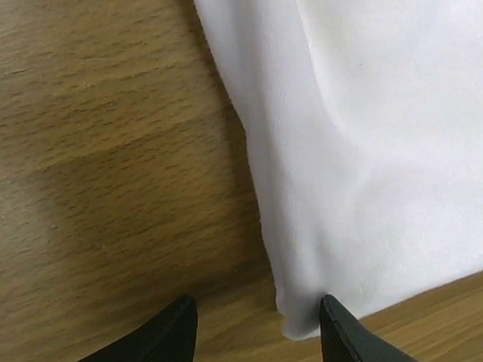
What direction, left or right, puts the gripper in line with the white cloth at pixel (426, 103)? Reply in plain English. It's right for the white cloth at pixel (426, 103).
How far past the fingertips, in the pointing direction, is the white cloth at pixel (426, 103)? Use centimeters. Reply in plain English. 4 centimetres in the pointing direction.
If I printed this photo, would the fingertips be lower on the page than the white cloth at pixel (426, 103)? Yes.
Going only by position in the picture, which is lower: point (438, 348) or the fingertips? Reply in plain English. In the picture, point (438, 348) appears lower than the fingertips.
